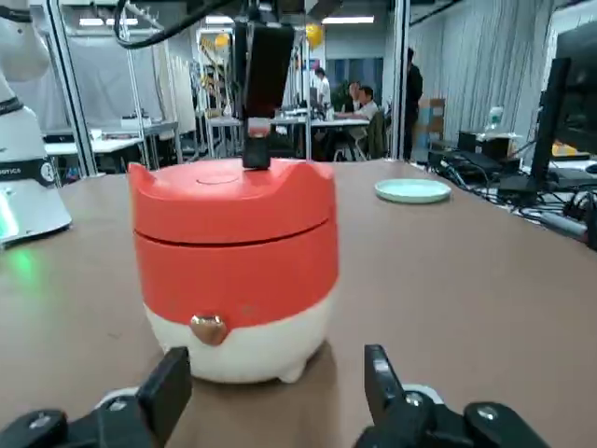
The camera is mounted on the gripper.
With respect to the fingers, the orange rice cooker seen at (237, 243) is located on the left.
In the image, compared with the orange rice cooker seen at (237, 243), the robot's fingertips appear lower.
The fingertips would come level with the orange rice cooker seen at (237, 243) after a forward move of 94 mm.
